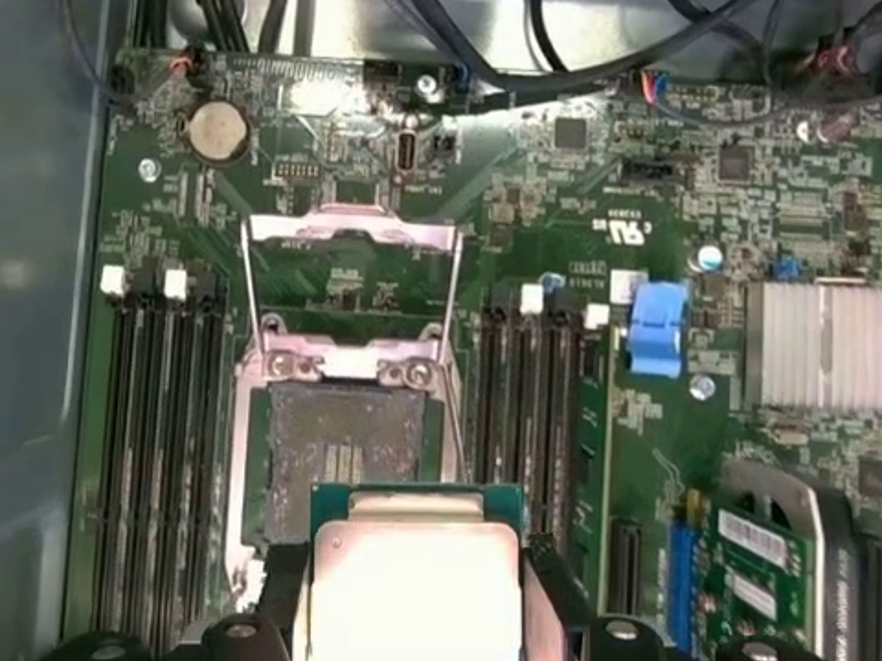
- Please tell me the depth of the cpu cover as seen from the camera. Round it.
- 0.25m
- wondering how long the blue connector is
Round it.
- 0.03m
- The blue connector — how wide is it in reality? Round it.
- 0.02m
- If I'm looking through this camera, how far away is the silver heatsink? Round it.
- 0.24m
